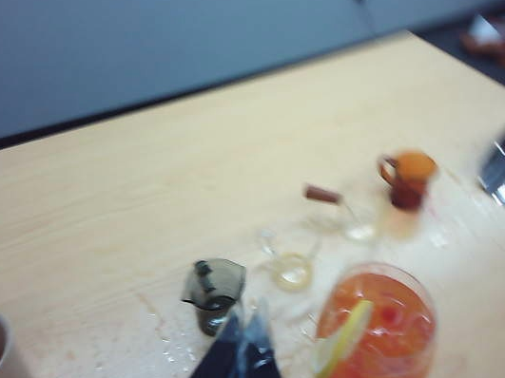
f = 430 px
The distance separating the lemon slice from the fingertips is 176 mm.
